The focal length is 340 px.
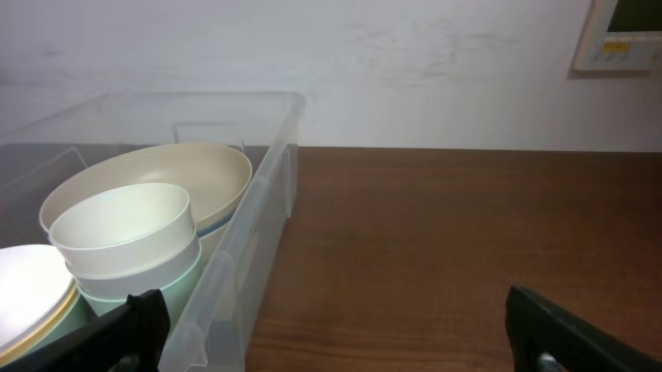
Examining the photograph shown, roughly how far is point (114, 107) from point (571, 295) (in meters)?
0.578

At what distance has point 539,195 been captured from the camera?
1.527 ft

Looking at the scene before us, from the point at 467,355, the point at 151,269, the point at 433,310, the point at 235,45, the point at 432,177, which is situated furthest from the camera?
the point at 235,45

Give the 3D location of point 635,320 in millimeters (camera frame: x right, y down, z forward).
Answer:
(265, 117, 287)

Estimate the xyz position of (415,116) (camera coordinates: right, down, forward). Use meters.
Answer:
(0.153, -0.120, 0.590)

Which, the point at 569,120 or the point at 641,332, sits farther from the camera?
the point at 569,120

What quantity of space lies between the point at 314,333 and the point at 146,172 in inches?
11.77

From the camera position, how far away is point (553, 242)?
378mm

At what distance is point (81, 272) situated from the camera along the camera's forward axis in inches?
8.27

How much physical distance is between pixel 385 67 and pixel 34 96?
64.8cm

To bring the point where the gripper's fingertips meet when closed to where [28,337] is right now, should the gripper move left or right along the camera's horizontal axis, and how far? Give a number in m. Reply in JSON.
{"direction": "left", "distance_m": 0.178}

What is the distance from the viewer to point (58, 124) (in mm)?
376

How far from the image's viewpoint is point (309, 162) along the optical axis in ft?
1.874

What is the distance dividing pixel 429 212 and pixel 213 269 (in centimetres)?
33.0

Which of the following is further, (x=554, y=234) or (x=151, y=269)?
(x=554, y=234)

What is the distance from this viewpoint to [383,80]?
56.4 centimetres

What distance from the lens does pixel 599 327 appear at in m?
0.282

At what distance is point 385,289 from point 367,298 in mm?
21

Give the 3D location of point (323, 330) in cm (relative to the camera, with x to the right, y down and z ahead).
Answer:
(-0.4, 12.4, 28.4)

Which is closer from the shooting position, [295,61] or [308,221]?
[308,221]

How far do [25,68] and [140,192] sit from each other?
1.829 feet

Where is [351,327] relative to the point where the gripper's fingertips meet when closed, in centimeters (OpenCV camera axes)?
(2.0, 8.7, 19.1)

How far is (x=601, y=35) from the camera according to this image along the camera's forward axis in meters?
0.498

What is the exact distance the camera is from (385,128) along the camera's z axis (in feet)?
1.987

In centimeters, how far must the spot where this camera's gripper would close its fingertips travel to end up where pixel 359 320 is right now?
21.6

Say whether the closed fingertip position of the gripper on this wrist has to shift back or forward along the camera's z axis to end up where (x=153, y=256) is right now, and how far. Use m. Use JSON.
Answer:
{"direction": "forward", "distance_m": 0.121}

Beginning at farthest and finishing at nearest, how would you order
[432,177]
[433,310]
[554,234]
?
[432,177]
[554,234]
[433,310]
